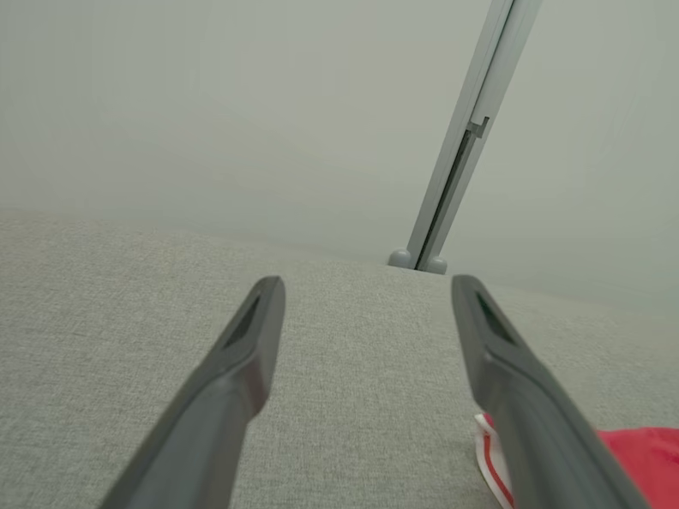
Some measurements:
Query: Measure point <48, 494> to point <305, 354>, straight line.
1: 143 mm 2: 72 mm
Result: 1
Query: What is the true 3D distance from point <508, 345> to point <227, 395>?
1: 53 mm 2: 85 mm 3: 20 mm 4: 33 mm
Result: 1
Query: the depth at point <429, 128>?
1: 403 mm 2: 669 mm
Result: 2
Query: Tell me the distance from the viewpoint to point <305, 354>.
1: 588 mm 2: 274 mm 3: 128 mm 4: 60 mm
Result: 2
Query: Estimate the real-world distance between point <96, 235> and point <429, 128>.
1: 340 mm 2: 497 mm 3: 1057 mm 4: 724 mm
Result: 2
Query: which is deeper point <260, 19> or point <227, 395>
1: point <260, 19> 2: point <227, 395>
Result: 1
